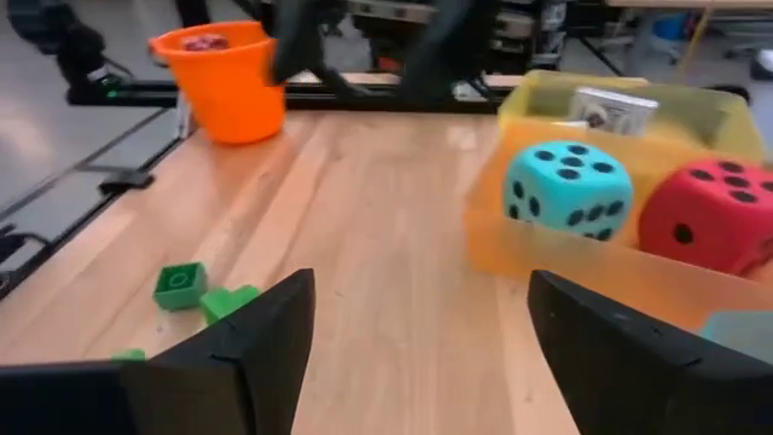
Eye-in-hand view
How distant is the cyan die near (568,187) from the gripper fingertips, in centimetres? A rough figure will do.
23

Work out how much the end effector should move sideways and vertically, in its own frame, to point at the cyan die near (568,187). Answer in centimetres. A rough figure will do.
right 13 / down 3

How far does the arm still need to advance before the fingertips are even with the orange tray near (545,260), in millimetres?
178

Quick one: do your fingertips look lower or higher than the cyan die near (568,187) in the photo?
lower

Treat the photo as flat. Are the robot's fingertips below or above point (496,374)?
above

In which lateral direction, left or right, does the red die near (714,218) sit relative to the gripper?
right

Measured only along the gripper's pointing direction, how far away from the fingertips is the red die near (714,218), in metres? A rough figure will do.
0.17

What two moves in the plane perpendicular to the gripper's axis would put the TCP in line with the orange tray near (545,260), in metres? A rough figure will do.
right 0.11 / down 0.08

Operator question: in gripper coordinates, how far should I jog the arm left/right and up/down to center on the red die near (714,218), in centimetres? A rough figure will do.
right 23 / down 4

